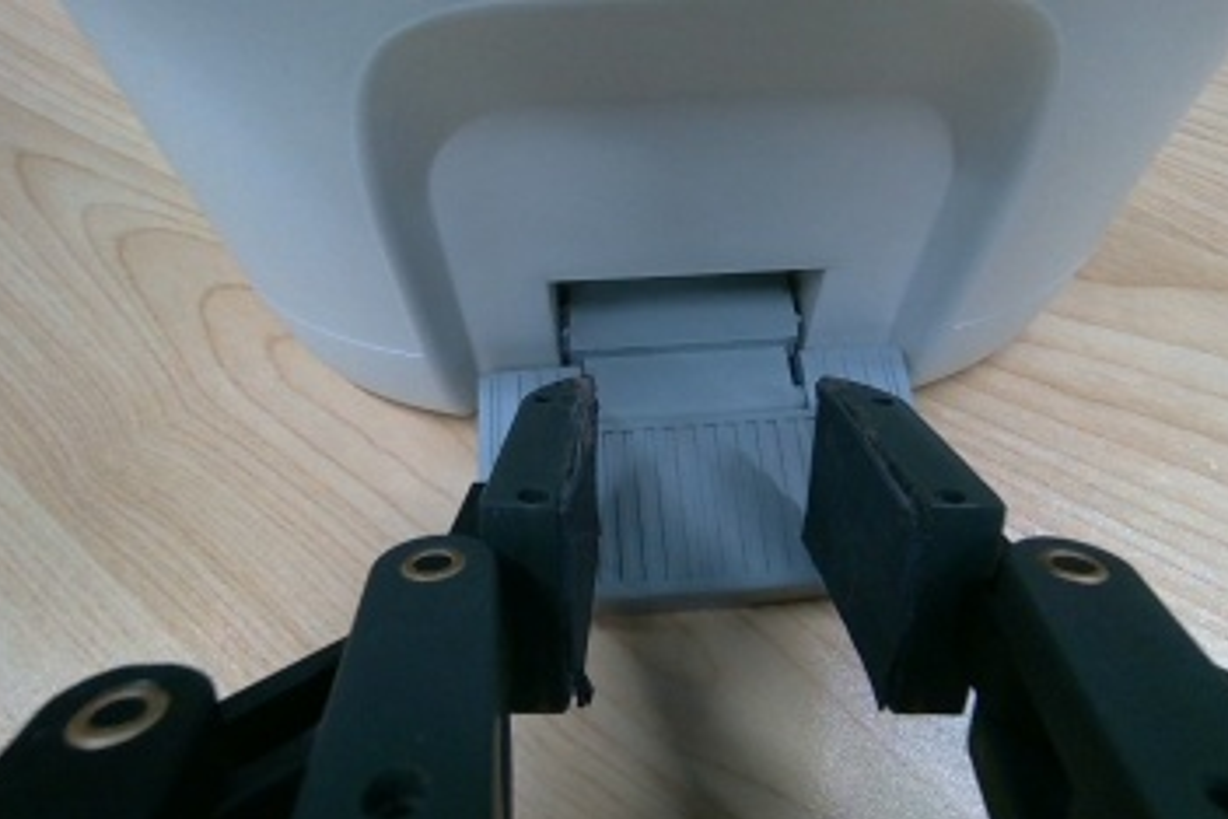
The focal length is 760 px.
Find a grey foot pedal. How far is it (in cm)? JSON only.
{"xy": [701, 407], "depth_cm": 10.4}
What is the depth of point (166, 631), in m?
0.114
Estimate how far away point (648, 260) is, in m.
0.105
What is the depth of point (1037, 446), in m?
0.131
